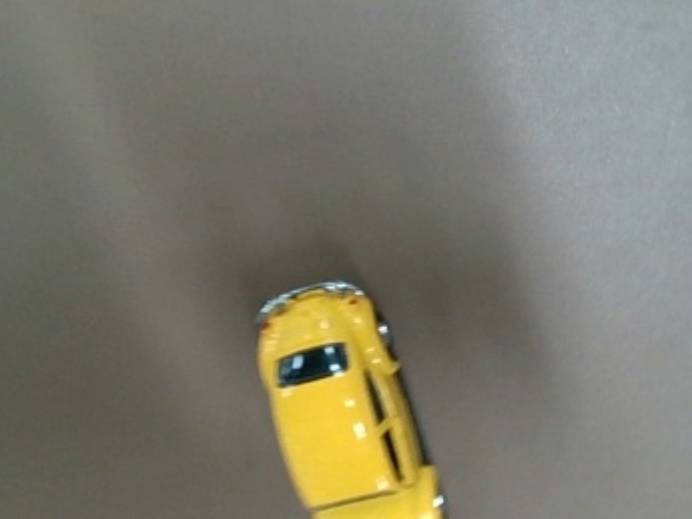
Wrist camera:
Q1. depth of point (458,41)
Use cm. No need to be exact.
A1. 27 centimeters

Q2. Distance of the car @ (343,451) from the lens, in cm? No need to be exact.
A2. 26 centimeters

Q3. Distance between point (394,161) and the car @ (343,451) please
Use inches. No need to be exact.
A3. 4 inches

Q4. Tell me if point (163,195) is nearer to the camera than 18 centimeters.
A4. No

